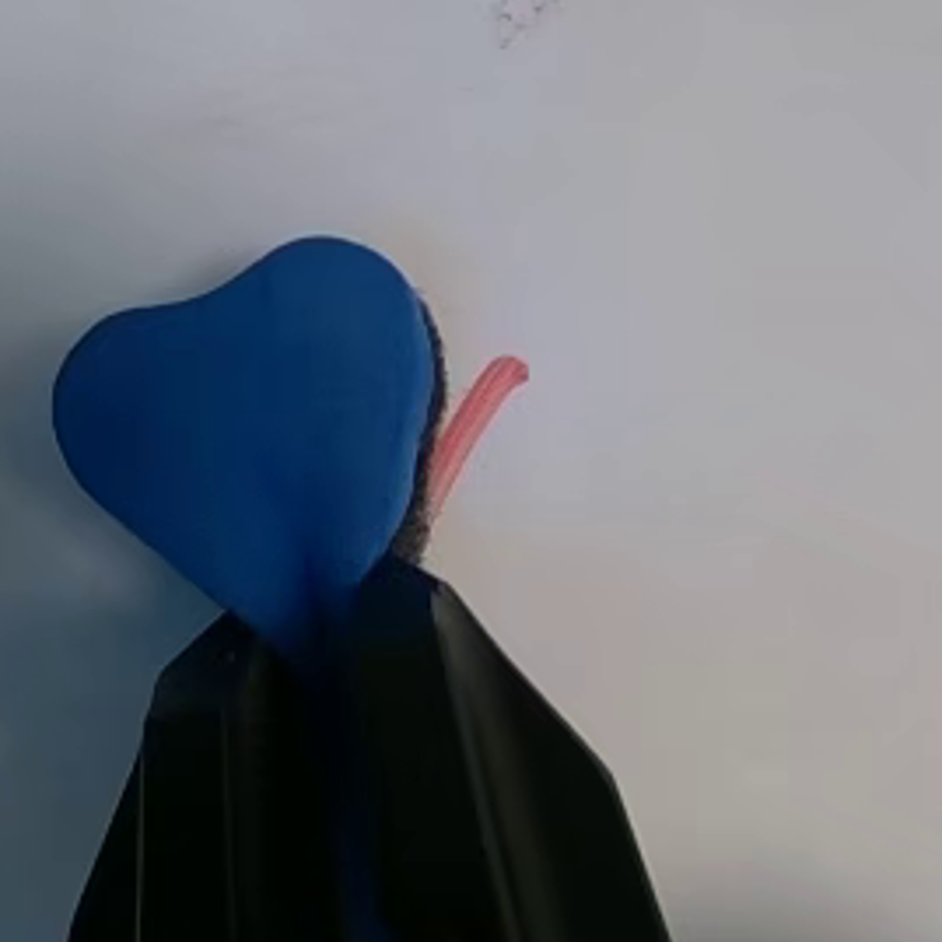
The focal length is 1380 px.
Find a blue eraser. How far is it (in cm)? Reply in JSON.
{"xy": [243, 418], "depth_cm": 12.7}
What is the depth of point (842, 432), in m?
0.138
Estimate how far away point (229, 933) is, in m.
0.090
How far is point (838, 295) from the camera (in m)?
0.137
